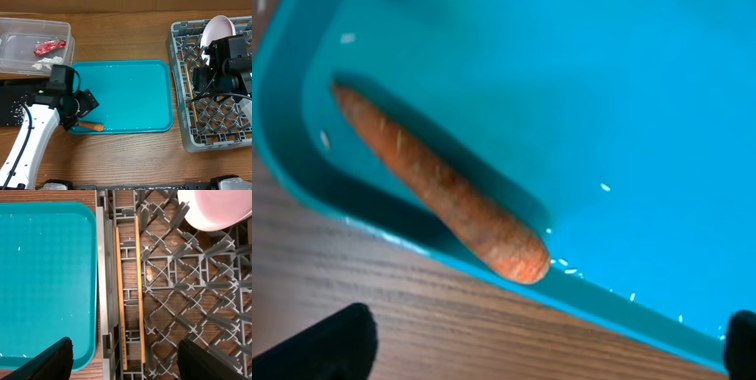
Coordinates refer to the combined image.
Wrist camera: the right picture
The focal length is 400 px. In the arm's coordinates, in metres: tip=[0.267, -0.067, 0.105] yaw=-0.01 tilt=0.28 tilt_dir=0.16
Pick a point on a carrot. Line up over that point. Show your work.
Carrot: at (434, 183)
Where the gripper would land: (488, 164)
Offset right in the image: about -0.025 m
Offset up in the image: about 0.001 m
Image right, in the arm's axes = (cos(yaw), sin(yaw)) = (cos(-0.01), sin(-0.01)) = (1.000, -0.010)
Image up, in the arm's axes = (-sin(yaw), cos(yaw)) = (0.010, 1.000)
Move = offset right * image right + offset up * image up = -0.025 * (1.000, -0.010) + 0.001 * (0.010, 1.000) = (-0.025, 0.001) m
Target = tip + move = (0.267, -0.067) + (-0.025, 0.001) = (0.242, -0.066) m
Distance to move = sqrt((-0.025)^2 + 0.001^2) = 0.025 m
Lined up to begin with (within 0.02 m)? 0.025 >= 0.02, so no
